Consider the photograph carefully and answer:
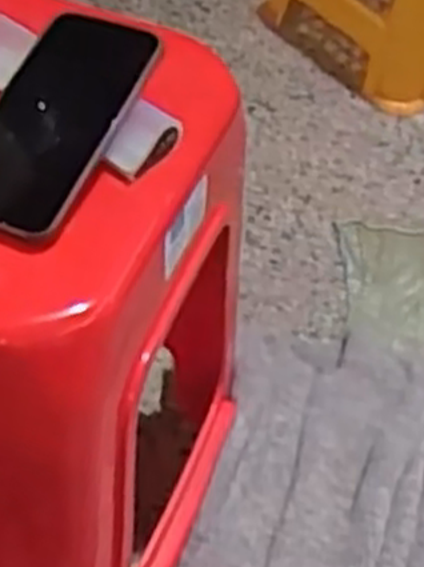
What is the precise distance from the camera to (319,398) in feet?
3.204

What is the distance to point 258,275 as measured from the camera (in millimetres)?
1220

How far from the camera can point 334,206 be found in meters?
1.284

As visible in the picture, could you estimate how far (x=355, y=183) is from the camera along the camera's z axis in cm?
130.0

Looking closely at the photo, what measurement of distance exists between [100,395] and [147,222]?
0.338 feet

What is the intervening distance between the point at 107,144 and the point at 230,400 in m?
0.368

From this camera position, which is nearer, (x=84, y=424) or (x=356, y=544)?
(x=84, y=424)

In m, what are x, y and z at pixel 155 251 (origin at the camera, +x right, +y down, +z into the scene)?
(-0.033, -0.018, 0.595)

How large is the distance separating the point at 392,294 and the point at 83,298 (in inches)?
27.69

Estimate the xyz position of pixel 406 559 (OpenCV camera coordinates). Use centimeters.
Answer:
(14.8, 21.3, 81.6)

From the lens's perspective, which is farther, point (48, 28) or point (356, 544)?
point (356, 544)

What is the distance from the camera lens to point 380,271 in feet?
4.044

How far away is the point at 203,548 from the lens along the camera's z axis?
0.800 m

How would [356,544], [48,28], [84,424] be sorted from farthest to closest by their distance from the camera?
[356,544] > [48,28] > [84,424]

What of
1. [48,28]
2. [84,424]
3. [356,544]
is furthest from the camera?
[356,544]

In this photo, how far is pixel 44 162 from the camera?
695mm

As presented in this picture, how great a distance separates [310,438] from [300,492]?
0.068 meters

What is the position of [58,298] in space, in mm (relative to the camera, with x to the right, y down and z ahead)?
(-81, 8, 538)

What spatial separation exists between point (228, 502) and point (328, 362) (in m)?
0.292

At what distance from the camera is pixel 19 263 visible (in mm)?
543

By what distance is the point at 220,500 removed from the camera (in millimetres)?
829

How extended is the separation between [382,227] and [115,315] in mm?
764
